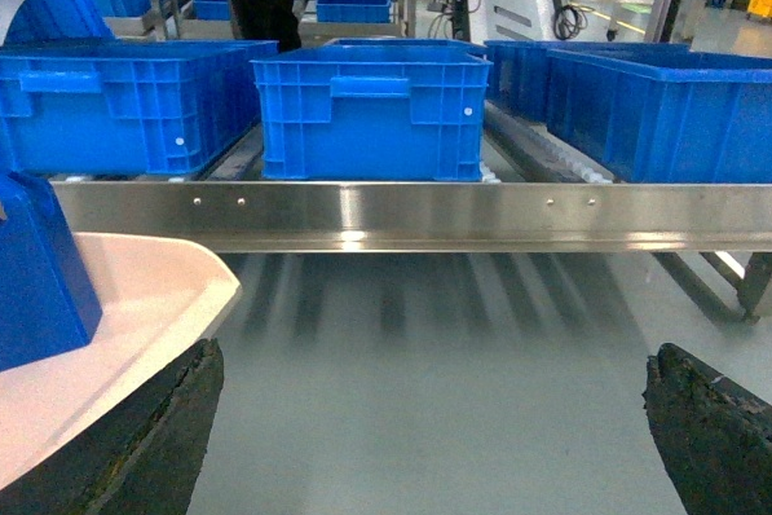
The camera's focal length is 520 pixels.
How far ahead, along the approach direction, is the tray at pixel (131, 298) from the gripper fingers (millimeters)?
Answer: The tray at pixel (131, 298): 154 millimeters.
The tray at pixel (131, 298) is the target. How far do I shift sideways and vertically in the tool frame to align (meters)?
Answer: You'd move 0.151 meters left and 0.101 meters down.
